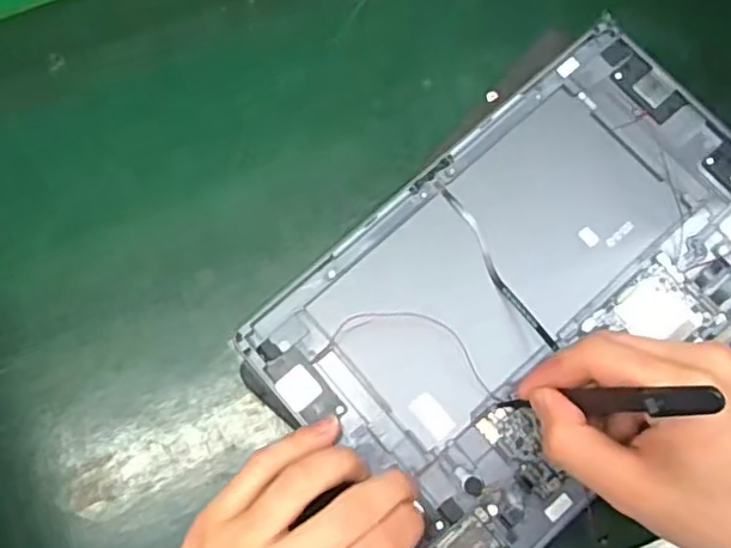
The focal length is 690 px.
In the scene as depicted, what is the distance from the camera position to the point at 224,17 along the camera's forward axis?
394mm

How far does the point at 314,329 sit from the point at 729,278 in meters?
0.20

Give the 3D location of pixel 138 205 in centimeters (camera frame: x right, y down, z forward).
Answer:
(-11.9, -3.6, 37.1)

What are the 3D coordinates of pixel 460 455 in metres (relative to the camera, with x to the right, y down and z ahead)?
(0.044, 0.084, 0.319)

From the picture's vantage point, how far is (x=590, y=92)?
1.170 feet

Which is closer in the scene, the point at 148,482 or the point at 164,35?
the point at 148,482

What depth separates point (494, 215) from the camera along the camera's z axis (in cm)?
34.4

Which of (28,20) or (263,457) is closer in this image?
(263,457)

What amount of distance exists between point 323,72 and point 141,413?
8.01 inches

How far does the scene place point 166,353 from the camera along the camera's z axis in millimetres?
355

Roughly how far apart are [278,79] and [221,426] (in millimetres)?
187

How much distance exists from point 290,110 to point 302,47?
0.04 metres

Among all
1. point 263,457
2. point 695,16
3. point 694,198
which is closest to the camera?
point 263,457

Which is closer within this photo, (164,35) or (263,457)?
(263,457)

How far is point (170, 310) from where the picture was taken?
0.36m

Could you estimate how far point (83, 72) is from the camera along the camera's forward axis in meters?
0.39

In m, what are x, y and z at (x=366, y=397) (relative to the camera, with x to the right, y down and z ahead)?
(0.001, 0.058, 0.326)

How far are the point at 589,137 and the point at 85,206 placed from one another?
0.27 m

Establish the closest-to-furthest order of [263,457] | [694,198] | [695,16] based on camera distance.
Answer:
[263,457] → [694,198] → [695,16]

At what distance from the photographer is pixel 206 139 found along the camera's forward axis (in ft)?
1.24

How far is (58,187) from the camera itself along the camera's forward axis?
14.74 inches

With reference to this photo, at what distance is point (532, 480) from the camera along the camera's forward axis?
0.31 metres

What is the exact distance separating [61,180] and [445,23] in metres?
0.23
